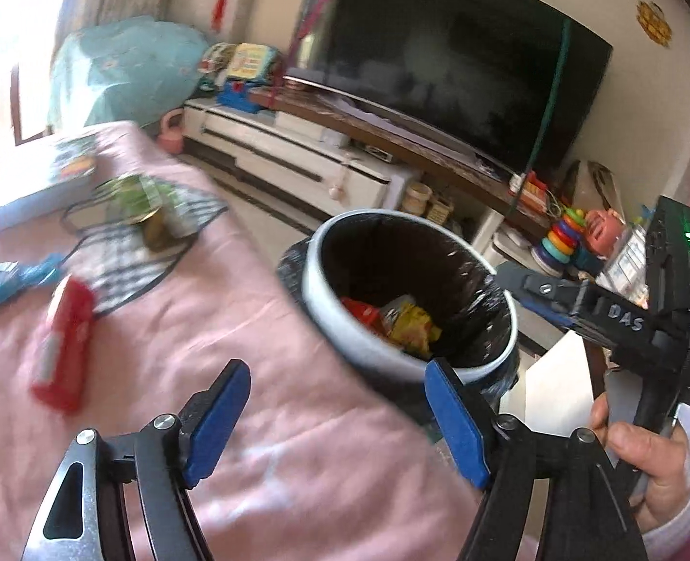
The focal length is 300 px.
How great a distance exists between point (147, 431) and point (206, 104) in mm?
1585

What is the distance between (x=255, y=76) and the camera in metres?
1.107

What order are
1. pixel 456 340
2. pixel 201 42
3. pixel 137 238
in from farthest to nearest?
1. pixel 201 42
2. pixel 456 340
3. pixel 137 238

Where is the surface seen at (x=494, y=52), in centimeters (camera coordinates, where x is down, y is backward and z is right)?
(-80.0, -72.6, 53.3)

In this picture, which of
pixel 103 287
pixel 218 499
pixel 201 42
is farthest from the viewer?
pixel 201 42

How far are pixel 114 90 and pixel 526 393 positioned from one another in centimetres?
199.1

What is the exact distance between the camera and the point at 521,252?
0.899 m

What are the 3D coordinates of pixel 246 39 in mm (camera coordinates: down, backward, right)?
(-1409, -1255, -554)

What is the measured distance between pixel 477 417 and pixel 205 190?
324 mm

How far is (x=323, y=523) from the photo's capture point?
0.117 meters

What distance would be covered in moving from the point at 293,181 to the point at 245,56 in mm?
727

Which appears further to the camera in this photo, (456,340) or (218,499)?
(456,340)

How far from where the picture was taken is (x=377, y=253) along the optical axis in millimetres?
343

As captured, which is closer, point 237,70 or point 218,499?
point 218,499

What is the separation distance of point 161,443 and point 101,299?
17.5cm

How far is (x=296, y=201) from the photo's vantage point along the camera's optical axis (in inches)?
48.36

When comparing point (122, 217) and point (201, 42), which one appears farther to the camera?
point (201, 42)

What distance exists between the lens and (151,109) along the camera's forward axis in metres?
1.093

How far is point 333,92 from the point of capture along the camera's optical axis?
3.765 feet

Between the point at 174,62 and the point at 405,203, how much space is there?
137.6 centimetres

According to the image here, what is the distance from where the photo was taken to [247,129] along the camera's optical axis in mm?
1132

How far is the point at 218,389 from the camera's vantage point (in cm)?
8.8

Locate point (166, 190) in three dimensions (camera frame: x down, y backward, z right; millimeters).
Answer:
(-95, -266, -188)
